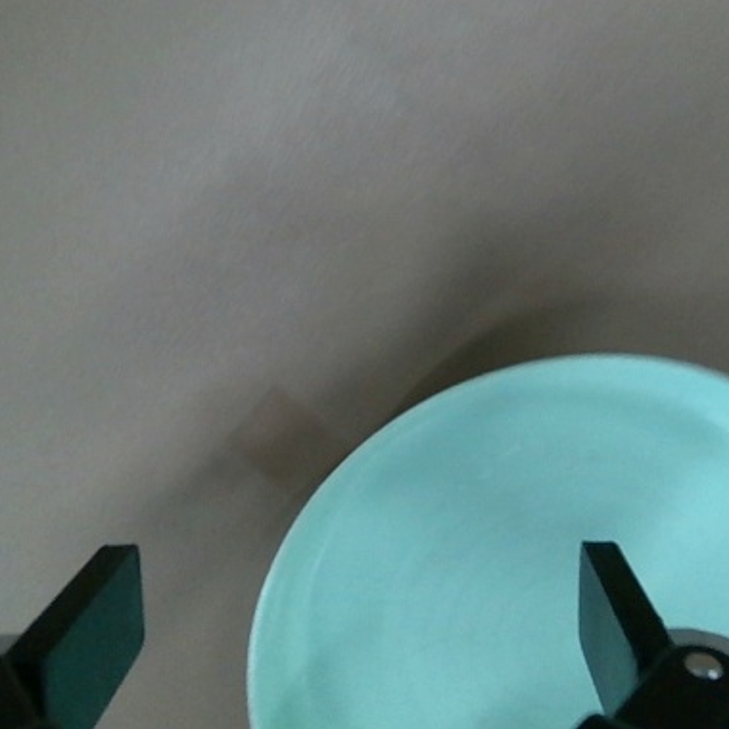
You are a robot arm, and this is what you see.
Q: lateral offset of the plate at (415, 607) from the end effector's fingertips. About 0.5 inches right.
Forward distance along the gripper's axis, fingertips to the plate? Something like 1.7 inches.
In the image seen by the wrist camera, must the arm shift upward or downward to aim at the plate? That's a move down.
